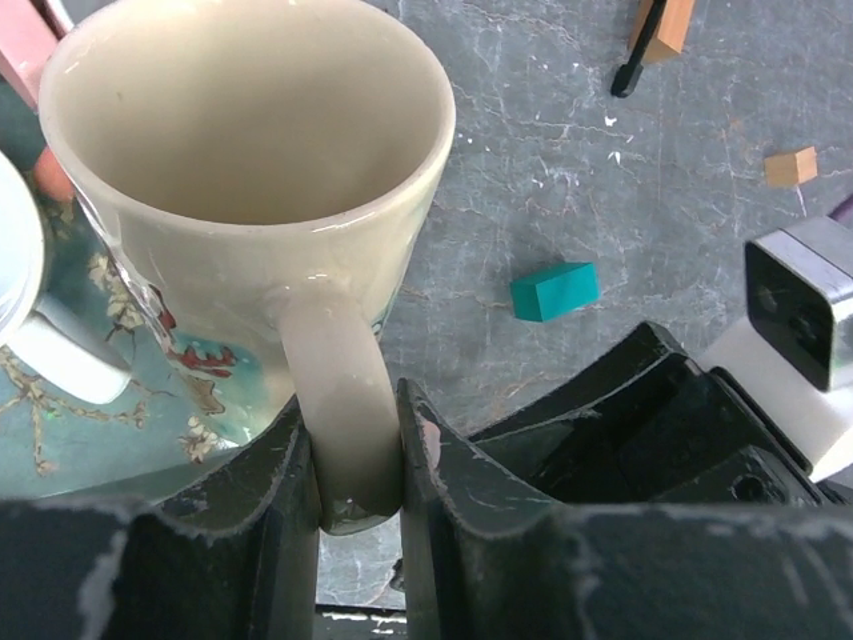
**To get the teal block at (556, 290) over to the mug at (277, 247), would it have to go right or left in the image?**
Left

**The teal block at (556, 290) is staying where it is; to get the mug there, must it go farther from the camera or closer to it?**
Farther

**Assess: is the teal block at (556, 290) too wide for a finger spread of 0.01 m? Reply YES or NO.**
YES

